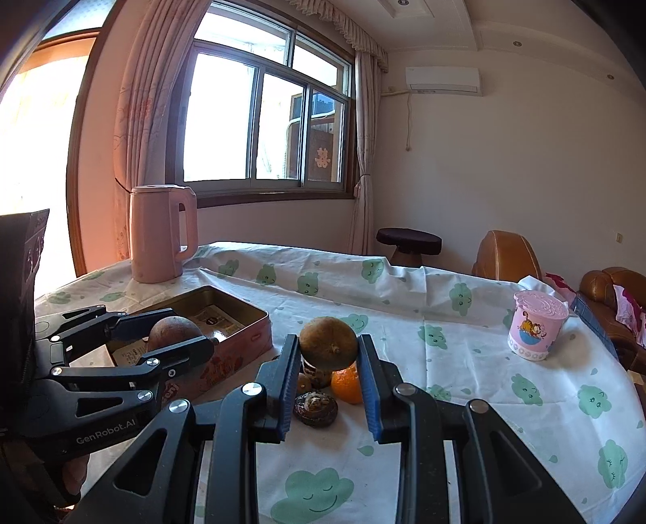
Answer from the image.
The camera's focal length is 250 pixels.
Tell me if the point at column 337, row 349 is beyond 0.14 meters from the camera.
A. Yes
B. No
B. No
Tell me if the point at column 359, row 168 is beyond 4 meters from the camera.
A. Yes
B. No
B. No
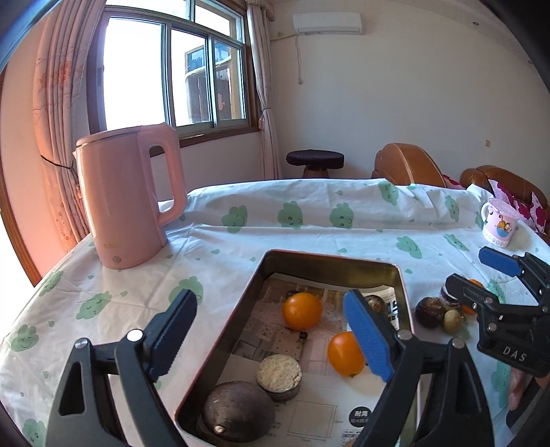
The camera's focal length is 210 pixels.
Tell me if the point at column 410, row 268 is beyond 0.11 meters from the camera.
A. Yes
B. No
A. Yes
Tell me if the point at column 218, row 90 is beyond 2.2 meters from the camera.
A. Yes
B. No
B. No
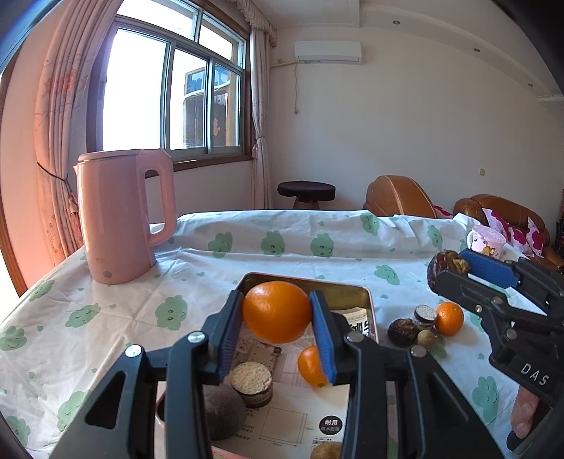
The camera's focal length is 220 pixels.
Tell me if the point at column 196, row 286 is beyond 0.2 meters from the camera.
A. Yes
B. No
A. Yes
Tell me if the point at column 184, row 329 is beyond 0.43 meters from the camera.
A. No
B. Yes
A. No
